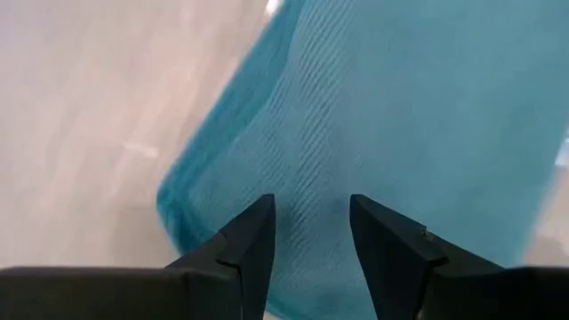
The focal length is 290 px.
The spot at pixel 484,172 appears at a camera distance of 5.5 in.
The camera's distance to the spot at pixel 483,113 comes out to 5.6 in.
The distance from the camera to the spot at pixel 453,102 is 5.5 in.
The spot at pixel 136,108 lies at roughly 4.8 in from the camera.
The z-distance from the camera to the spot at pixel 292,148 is 4.9 in.
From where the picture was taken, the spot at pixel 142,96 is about 4.8 in away.
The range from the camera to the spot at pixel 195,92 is 4.9 in.
